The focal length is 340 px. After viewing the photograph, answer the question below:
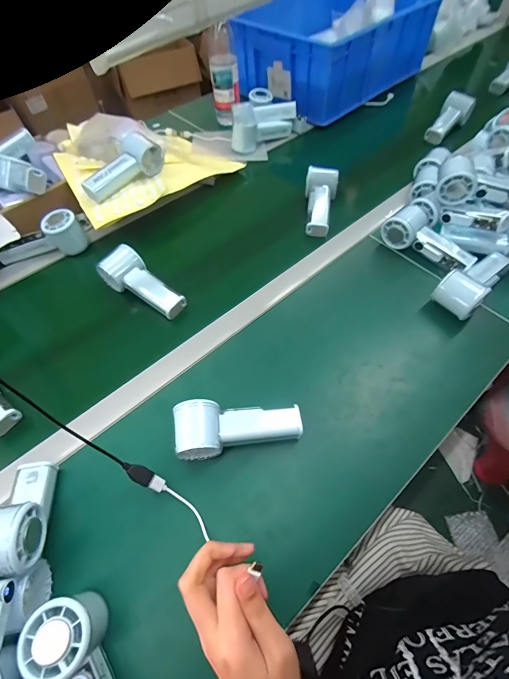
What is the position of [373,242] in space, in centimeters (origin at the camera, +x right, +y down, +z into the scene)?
(22.1, -18.0, 63.5)

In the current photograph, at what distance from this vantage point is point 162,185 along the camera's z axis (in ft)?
2.097

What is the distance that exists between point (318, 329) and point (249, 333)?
106 millimetres

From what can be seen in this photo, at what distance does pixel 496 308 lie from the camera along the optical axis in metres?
0.534

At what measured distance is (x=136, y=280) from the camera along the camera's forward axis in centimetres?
54.7

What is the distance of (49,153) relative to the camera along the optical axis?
0.711 metres

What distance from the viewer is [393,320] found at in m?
0.537

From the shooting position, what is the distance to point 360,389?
46.7cm

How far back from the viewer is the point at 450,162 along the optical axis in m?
0.605

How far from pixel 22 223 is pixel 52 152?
0.605 feet

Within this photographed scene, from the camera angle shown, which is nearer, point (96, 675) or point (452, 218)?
point (96, 675)

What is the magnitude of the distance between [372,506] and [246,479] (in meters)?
0.147

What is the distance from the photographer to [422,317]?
0.540 meters

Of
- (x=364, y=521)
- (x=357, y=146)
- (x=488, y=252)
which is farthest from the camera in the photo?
(x=357, y=146)

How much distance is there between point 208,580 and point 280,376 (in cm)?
26.8

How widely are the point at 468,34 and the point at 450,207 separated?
1.192 metres

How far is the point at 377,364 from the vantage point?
48.8 centimetres

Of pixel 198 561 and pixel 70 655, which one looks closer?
pixel 198 561

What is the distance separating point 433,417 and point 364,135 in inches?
52.11

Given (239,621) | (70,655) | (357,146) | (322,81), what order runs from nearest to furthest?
1. (239,621)
2. (70,655)
3. (322,81)
4. (357,146)

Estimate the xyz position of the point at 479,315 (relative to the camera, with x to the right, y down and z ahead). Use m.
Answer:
(0.347, -0.037, 0.530)

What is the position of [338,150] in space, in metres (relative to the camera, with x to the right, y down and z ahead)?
(0.363, -0.820, 1.488)

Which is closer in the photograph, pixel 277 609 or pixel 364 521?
pixel 277 609
